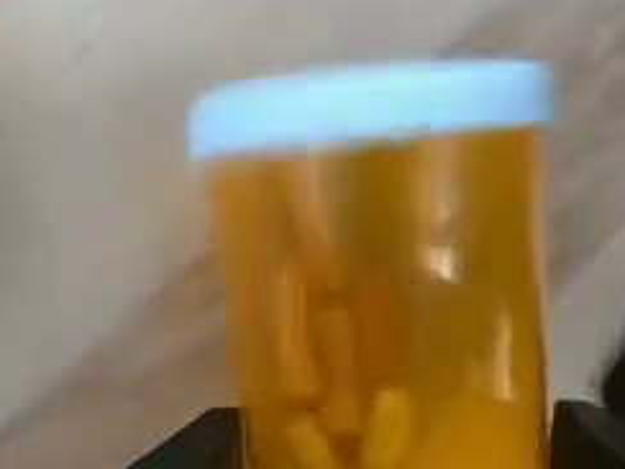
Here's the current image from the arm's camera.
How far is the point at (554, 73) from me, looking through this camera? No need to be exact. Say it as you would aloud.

Fourteen centimetres.

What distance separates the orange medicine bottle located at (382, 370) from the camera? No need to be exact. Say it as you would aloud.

Nine centimetres.

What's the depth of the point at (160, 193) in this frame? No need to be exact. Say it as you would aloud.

Eleven centimetres.

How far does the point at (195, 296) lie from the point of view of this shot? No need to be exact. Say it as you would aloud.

Twelve centimetres.

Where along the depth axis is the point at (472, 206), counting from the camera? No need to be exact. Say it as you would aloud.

Nine centimetres.

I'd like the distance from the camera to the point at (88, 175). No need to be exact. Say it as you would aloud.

Eleven centimetres.

